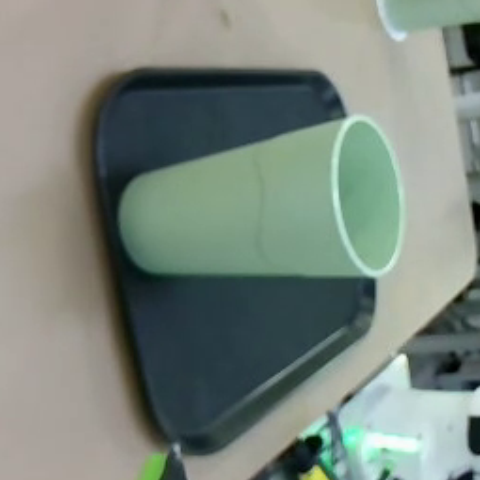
[request] 20 centimeters wide hole, the tray cup at x=262, y=226 pass or not
[reply] yes
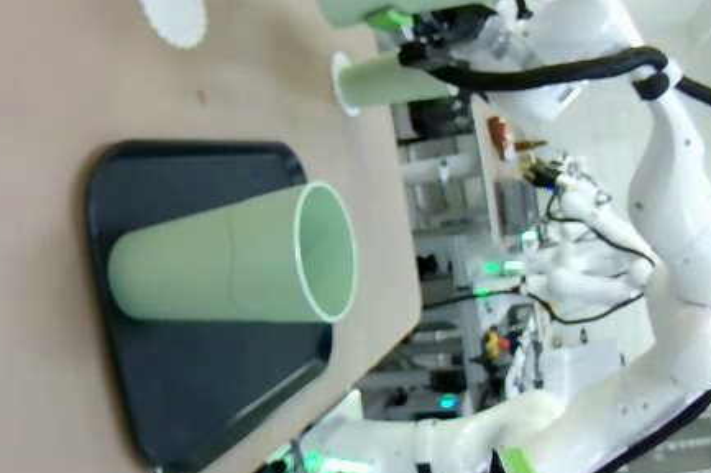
[request] 5 centimeters wide hole, the cup at x=232, y=275 pass or not
[reply] no
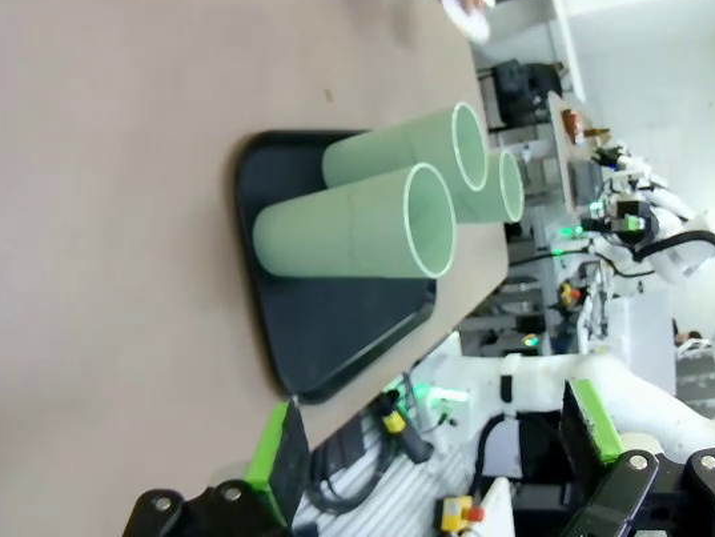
[request] 15 centimeters wide hole, the cups at x=361, y=224 pass or not
[reply] yes
